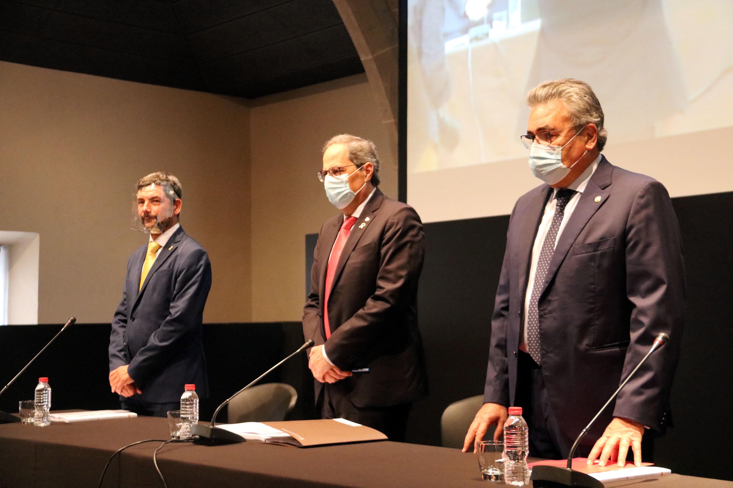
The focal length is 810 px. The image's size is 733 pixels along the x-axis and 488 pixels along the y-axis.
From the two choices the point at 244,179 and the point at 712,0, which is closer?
the point at 712,0

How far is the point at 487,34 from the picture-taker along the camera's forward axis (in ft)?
14.1

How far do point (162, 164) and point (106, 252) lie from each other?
1.02 metres

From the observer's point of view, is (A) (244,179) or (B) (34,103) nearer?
(B) (34,103)

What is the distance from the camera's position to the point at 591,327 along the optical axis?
198cm

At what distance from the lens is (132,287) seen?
136 inches

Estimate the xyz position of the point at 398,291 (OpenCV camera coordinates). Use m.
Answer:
(0.11, 0.16, 2.73)

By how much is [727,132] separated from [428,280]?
189cm

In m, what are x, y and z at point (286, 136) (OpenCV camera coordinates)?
(-0.80, -1.07, 8.04)

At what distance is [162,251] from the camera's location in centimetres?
342

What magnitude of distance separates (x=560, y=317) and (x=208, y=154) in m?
6.38

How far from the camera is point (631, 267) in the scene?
1932mm

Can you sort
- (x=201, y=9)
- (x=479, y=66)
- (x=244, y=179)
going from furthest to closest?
(x=244, y=179) > (x=201, y=9) > (x=479, y=66)

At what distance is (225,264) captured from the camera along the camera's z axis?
26.5 ft

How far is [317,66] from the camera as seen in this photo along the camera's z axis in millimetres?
7293

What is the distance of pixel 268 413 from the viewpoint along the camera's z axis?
10.1 ft

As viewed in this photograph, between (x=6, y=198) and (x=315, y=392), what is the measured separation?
467 centimetres

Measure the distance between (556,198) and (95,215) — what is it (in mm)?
5682

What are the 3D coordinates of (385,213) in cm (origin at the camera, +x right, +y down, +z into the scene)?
(7, -11, 288)

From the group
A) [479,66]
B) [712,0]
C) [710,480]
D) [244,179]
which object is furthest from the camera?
[244,179]

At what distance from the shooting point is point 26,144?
6.73m

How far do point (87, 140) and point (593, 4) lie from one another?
15.7 ft

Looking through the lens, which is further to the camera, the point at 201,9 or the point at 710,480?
the point at 201,9
